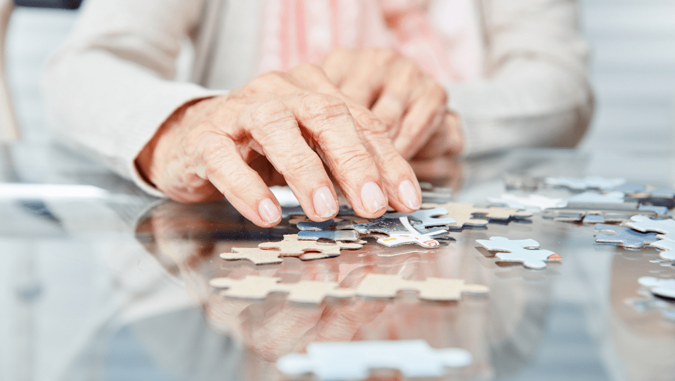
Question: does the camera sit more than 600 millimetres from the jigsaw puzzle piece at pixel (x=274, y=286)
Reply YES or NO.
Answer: NO

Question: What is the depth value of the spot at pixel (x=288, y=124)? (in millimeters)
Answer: 411

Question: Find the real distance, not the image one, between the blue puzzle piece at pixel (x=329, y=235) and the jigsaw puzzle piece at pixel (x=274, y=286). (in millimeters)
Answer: 73

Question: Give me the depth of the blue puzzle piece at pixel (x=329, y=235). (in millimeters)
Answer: 378

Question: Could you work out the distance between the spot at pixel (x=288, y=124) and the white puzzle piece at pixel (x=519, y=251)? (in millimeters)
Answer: 136

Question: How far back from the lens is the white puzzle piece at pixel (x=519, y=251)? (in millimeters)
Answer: 355

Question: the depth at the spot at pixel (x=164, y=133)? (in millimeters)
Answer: 510

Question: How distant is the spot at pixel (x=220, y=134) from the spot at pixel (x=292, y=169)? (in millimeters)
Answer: 56

